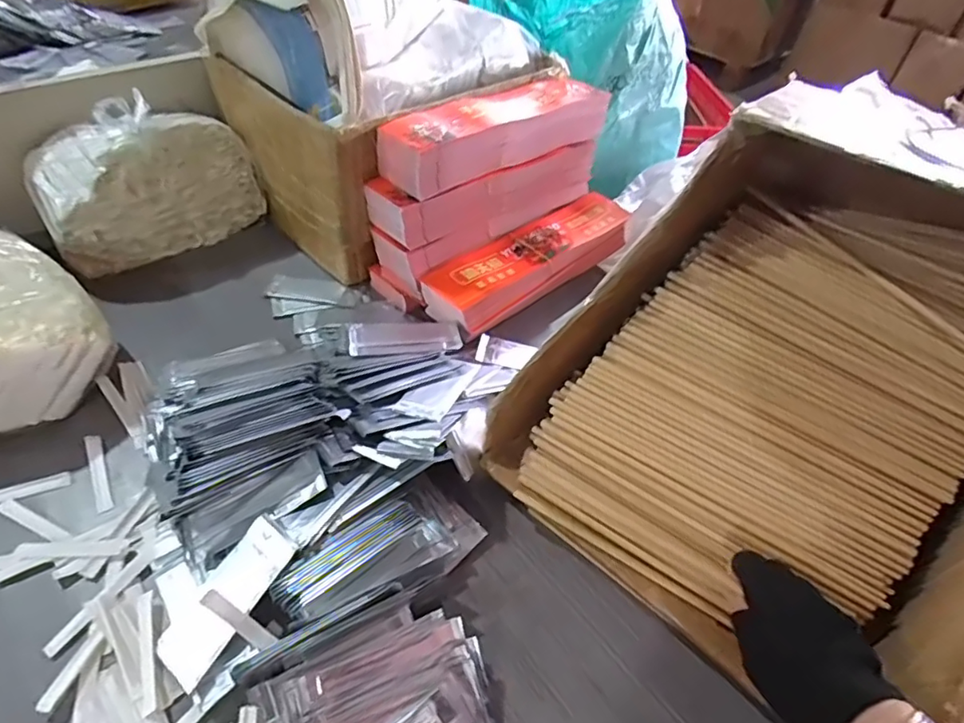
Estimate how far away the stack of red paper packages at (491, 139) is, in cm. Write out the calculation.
Opposite edges: (378, 174), (606, 92)
Physical size ~ 31.2 cm
Size in the image = sqrt((606 - 378)**2 + (174 - 92)**2) = 242 px
Focal length ~ 560 px
Depth = focal length * physical size / size in the image = 560 * 31.2 / 242 = 72.2 cm
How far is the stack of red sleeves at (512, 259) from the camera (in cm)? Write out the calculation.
Opposite edges: (429, 316), (626, 212)
Physical size ~ 30.2 cm
Size in the image = sqrt((626 - 429)**2 + (316 - 212)**2) = 223 px
Depth = focal length * physical size / size in the image = 560 * 30.2 / 223 = 75.8 cm
